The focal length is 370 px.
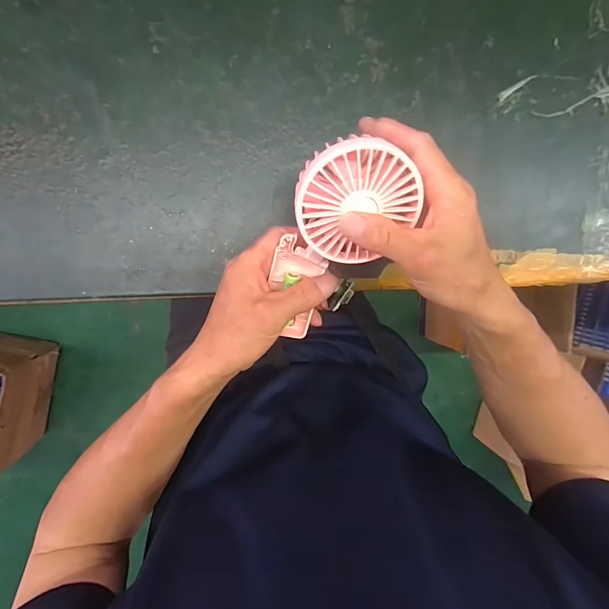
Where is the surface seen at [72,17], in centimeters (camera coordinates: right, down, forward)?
(-20.0, -24.8, 30.6)

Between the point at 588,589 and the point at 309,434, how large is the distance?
0.661 feet

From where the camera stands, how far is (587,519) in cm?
27.2

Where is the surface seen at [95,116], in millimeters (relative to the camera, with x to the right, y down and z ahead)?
(-186, -166, 317)

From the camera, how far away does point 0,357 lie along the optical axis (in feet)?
2.543

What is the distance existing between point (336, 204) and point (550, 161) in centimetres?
29.2

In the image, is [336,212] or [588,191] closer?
[336,212]

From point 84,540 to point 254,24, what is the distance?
0.474 meters

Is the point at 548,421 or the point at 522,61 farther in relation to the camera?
the point at 522,61

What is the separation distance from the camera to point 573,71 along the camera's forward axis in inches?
14.97

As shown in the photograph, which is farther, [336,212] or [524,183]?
[524,183]

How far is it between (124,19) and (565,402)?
50.1cm

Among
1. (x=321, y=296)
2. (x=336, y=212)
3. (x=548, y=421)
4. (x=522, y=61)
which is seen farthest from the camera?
(x=522, y=61)

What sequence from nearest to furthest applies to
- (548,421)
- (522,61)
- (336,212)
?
1. (336,212)
2. (548,421)
3. (522,61)

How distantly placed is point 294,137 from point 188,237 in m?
0.138

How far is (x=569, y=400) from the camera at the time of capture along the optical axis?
0.317m

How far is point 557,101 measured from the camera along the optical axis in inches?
14.97

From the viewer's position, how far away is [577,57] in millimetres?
379

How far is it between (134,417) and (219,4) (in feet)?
1.221

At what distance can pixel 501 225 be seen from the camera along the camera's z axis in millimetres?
392

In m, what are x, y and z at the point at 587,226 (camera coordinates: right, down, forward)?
(0.311, -0.087, 0.410)

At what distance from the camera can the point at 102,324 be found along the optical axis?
1.031 metres

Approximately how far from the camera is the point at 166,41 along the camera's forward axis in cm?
31.9
